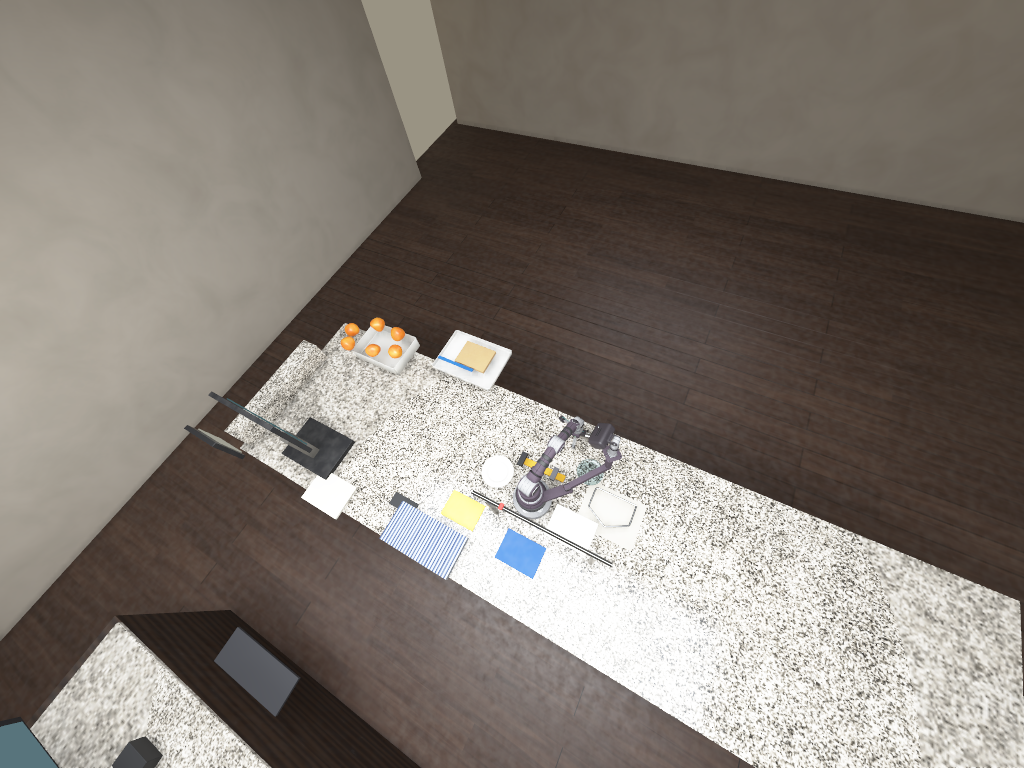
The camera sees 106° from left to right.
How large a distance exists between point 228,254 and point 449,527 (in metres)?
2.732

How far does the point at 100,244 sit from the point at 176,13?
138.7cm

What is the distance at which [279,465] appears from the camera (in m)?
1.935

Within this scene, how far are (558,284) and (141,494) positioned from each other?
12.009 feet

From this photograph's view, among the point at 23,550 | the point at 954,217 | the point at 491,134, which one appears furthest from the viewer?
the point at 491,134

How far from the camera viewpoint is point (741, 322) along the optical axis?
3000 millimetres

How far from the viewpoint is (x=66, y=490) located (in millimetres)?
2532

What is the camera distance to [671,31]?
10.457ft

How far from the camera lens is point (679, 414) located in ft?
8.871

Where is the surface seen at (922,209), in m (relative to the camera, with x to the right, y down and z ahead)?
(3.545, -1.507, 3.325)

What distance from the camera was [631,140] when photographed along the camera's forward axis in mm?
4042

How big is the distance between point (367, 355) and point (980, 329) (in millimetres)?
4206

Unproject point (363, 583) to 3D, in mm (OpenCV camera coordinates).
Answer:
(-933, 1253, 2419)

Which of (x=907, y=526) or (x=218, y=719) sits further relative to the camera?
(x=907, y=526)

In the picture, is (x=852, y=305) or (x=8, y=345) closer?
(x=8, y=345)

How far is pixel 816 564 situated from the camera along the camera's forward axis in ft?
4.830

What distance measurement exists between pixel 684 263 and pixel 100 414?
4.475 m

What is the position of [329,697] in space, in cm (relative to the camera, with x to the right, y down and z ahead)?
(-100.3, 172.4, 211.7)

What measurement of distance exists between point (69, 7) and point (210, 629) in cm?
321.9

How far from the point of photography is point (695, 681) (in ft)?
4.428

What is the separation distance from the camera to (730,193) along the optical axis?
12.113ft

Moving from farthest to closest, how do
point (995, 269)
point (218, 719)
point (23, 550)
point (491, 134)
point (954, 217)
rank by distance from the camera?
point (491, 134)
point (954, 217)
point (995, 269)
point (23, 550)
point (218, 719)

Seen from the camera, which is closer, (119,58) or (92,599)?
(119,58)
